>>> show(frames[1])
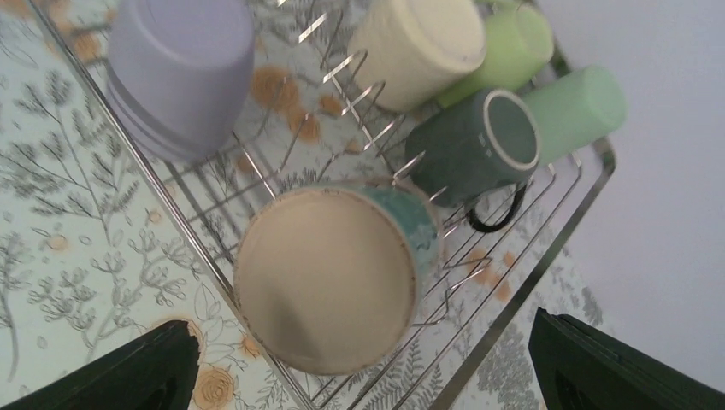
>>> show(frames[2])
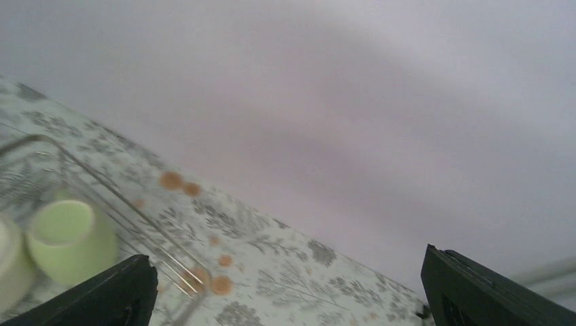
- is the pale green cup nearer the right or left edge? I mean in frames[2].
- Left
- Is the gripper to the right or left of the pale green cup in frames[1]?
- Left
